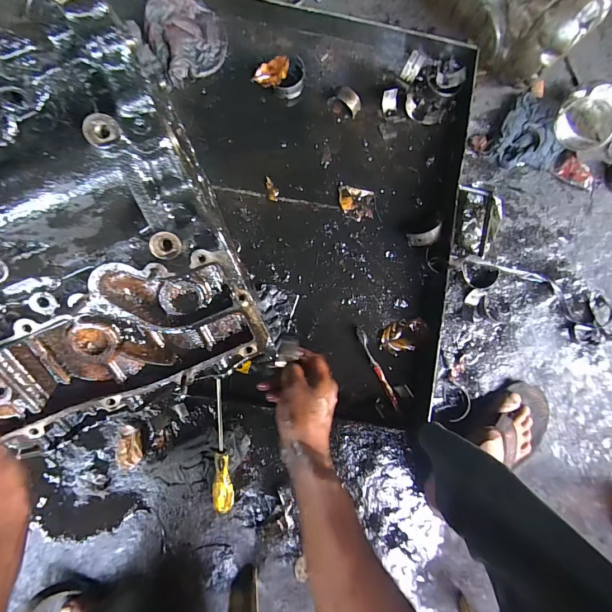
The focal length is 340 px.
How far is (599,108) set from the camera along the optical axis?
616 mm

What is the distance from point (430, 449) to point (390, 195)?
0.434m

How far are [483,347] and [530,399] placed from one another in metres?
0.119

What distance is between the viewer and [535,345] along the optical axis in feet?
2.117

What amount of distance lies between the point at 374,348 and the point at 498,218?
0.319 metres

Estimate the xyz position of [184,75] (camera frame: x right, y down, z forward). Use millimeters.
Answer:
(-214, -407, 608)

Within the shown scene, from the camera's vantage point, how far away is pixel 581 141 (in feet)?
2.138

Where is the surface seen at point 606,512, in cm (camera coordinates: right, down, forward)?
(55.4, 38.1, 63.4)

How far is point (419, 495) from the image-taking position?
610 millimetres

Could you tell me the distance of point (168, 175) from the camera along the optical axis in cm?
24.7

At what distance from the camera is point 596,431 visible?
0.645 metres

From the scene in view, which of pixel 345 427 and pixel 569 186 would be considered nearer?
pixel 345 427

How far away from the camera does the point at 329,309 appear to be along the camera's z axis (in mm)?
611

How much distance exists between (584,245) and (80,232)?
823mm

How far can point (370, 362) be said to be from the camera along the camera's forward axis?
0.603m

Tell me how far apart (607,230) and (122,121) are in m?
0.845

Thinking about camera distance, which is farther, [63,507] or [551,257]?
[551,257]

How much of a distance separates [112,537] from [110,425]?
0.608 ft

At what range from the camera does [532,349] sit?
2.115ft

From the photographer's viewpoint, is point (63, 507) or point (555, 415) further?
point (555, 415)

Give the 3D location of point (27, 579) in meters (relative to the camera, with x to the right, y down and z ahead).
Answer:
(-0.456, 0.447, 0.563)
